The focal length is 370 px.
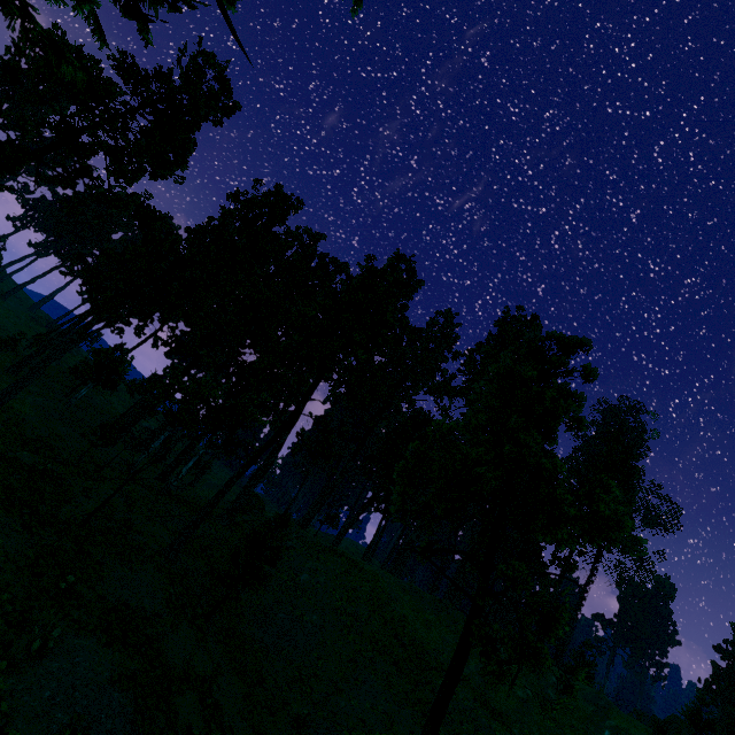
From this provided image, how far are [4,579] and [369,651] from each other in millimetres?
22129

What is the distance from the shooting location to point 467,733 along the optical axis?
23469mm

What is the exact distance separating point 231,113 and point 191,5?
48.1 feet

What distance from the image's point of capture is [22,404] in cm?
3008

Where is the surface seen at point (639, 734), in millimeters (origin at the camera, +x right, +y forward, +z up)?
(22103, 29906, -29860)

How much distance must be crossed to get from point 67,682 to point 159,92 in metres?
43.6

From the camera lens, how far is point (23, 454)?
21141 mm

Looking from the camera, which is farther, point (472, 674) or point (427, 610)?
point (427, 610)

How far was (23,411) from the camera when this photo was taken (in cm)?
2889

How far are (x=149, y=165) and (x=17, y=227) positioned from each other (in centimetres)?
6503

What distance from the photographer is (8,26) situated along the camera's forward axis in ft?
53.6

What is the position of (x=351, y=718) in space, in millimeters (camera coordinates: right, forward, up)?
(-826, 19578, -18691)

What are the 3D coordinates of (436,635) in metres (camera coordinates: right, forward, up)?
(6.19, 32.72, -23.87)

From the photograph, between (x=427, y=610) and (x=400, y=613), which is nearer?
(x=400, y=613)

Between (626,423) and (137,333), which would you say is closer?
(137,333)

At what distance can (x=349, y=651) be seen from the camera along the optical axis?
80.5 feet

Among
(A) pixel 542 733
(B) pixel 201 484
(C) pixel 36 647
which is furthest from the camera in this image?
(B) pixel 201 484

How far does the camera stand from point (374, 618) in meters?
28.6

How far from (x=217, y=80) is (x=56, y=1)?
22.3 meters

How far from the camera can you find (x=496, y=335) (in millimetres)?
54531

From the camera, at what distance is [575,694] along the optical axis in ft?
31.6

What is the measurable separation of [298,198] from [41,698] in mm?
37702

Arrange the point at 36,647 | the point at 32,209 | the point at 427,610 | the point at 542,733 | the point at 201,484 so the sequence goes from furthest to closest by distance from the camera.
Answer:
the point at 32,209 > the point at 201,484 > the point at 427,610 > the point at 542,733 > the point at 36,647
